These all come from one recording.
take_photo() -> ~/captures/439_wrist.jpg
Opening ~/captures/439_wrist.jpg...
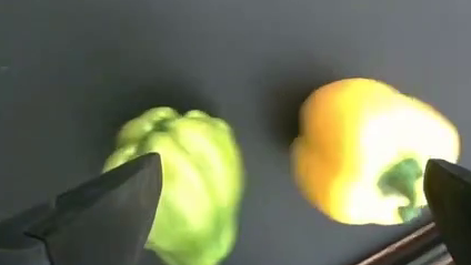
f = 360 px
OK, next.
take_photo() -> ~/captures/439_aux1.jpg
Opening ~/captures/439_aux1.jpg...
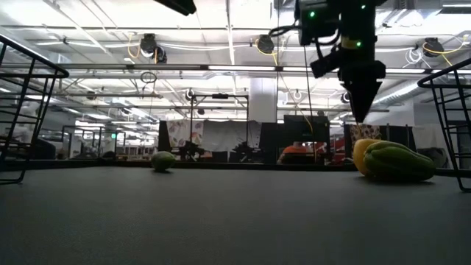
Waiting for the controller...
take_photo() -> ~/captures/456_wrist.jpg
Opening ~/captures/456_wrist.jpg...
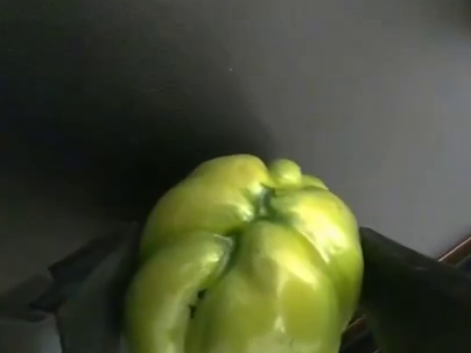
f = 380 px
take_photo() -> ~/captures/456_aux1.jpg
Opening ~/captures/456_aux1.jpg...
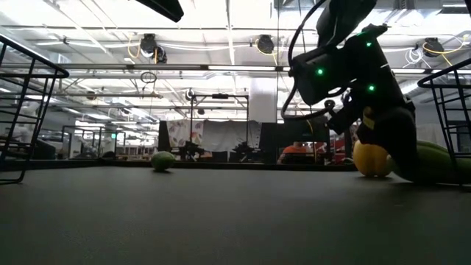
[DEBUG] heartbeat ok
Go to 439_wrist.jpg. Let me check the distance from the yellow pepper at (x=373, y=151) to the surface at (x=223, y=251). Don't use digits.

Ten centimetres.

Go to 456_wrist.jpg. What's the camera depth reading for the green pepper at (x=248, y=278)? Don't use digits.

Eight centimetres.

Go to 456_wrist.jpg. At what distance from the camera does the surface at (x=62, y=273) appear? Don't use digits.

Seven centimetres.

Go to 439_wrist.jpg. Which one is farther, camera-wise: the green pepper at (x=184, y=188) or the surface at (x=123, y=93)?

The surface at (x=123, y=93).

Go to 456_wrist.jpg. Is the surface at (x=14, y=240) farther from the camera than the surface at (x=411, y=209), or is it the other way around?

The surface at (x=411, y=209).

